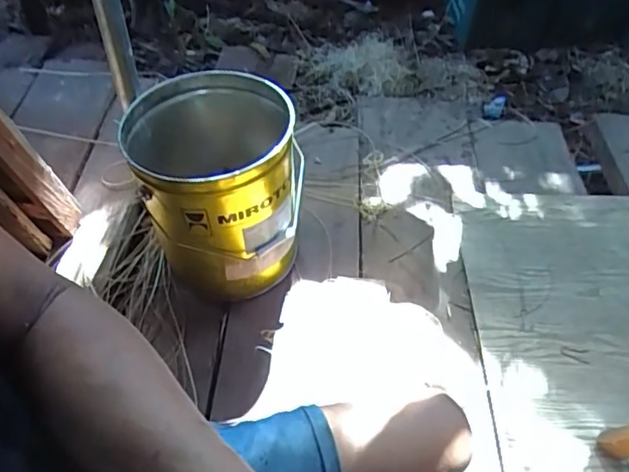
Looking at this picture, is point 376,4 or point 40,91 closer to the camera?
point 40,91

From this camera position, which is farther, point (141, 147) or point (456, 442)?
point (141, 147)

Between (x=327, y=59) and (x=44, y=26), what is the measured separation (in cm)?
101.7

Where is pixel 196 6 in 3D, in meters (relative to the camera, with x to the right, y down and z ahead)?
(-0.442, -0.862, 2.175)

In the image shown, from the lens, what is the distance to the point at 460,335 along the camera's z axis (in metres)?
1.12

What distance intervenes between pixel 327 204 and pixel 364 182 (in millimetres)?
116

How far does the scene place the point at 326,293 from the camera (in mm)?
1166

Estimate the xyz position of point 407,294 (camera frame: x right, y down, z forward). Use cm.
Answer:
(19.0, 11.9, 118.6)

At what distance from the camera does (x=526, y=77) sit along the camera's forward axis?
2.11 m

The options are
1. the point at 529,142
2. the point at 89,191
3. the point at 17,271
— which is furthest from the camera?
the point at 529,142

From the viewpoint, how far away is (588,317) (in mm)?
1129

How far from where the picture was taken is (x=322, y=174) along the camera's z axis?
4.610ft

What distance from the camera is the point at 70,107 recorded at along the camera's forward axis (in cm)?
151.3

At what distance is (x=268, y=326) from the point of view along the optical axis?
1.10m

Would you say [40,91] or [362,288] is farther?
[40,91]

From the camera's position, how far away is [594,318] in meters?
1.13

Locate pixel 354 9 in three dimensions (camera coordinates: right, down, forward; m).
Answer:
(0.162, -0.921, 2.370)

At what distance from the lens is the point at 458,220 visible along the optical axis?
132.4cm

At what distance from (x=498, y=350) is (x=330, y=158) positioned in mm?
628

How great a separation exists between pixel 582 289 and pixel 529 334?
165 millimetres

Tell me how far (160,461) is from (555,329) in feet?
3.30

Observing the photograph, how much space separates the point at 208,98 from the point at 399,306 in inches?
21.59

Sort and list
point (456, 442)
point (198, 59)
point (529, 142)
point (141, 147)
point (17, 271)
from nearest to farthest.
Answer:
1. point (17, 271)
2. point (456, 442)
3. point (141, 147)
4. point (529, 142)
5. point (198, 59)
